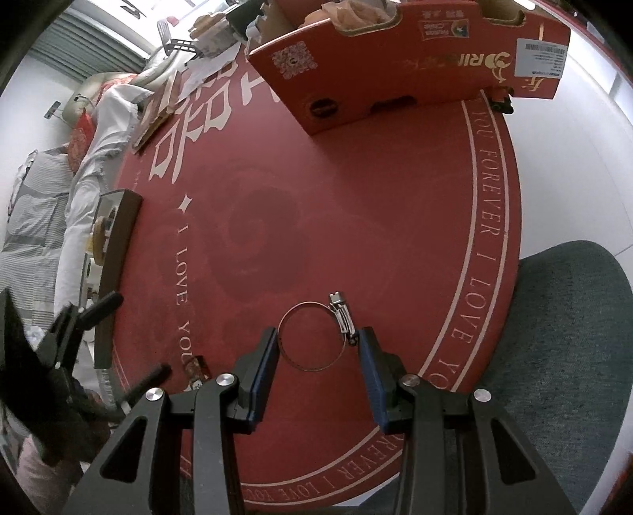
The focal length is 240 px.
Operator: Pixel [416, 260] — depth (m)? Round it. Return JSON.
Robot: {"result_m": 0.13}
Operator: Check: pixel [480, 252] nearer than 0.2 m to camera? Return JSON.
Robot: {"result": true}
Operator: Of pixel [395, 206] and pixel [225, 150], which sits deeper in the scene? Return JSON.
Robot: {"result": "pixel [225, 150]"}
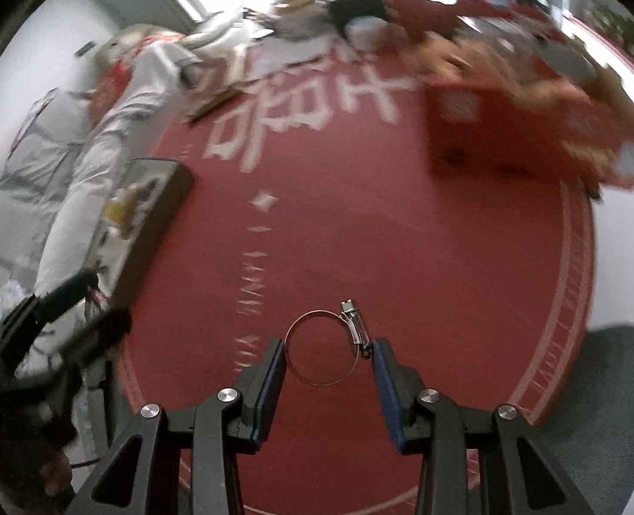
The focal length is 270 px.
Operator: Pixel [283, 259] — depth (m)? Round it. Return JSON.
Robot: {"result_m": 0.22}
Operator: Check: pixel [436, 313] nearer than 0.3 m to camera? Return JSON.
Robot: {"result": true}
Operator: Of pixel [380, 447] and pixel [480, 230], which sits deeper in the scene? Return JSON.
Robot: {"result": "pixel [480, 230]"}
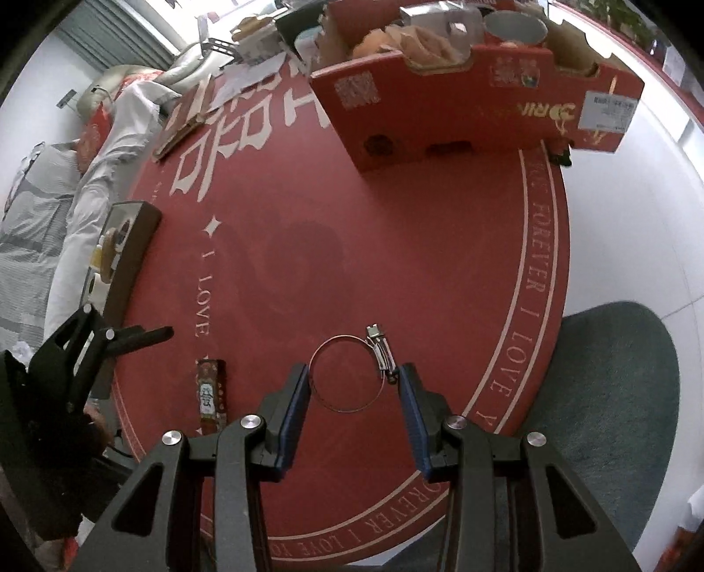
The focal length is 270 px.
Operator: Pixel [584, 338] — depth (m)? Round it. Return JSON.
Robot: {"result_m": 0.11}
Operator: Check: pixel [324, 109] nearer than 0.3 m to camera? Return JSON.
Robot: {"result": true}
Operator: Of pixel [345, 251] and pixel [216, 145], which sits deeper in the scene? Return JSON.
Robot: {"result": "pixel [216, 145]"}
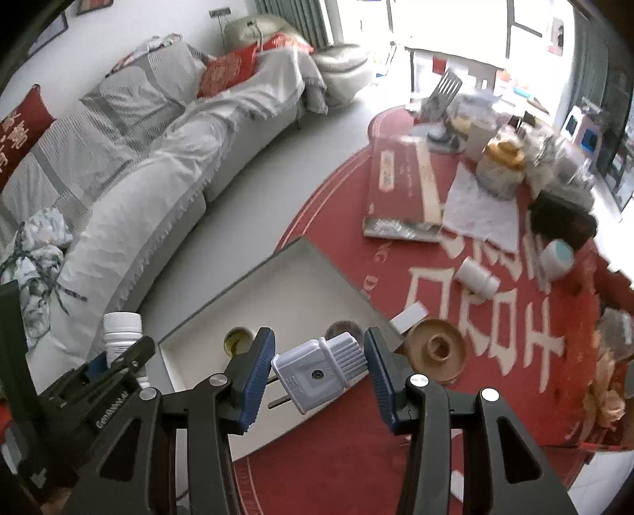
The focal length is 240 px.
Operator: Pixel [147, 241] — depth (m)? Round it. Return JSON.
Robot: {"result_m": 0.69}
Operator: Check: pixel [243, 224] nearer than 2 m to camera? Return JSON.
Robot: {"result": true}
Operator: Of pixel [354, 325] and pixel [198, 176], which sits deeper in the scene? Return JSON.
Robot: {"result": "pixel [198, 176]"}
